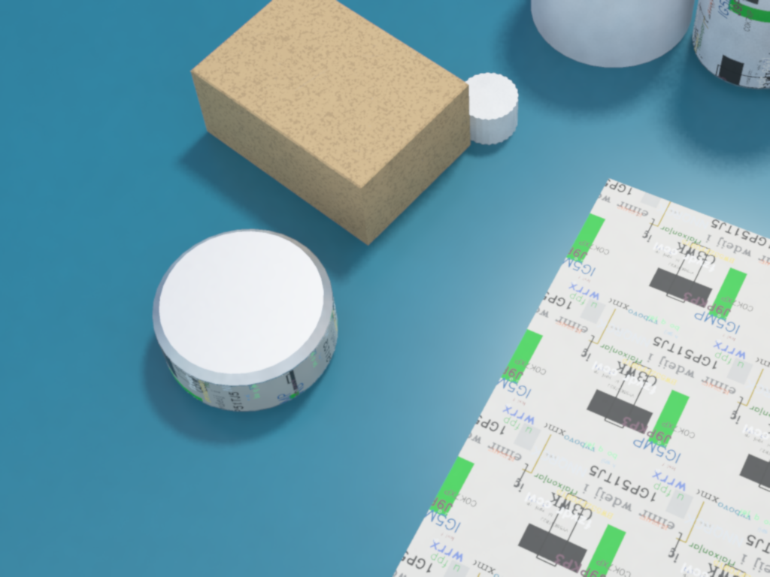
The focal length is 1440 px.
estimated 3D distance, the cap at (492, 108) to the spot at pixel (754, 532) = 0.250 metres.
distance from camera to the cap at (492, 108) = 0.737 metres.
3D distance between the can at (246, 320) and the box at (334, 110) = 0.116 metres.
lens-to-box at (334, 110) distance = 0.705 metres.
